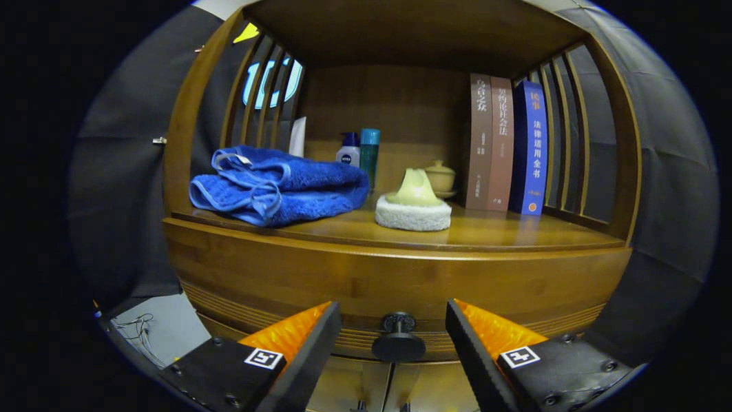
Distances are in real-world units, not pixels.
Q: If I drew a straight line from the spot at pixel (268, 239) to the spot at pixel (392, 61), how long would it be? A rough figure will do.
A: About 21 inches, straight-line.
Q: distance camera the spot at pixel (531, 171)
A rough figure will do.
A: I'd say 11 inches.
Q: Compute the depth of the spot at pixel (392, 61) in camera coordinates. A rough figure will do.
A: Around 18 inches.
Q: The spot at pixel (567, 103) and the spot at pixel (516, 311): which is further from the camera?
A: The spot at pixel (567, 103).
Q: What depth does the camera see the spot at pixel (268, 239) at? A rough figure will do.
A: 7 inches from the camera.
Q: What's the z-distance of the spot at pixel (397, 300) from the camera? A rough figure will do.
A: Approximately 6 inches.
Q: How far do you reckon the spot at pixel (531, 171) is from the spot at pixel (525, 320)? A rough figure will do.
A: About 11 inches.
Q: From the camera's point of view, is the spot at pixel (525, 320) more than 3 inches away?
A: yes
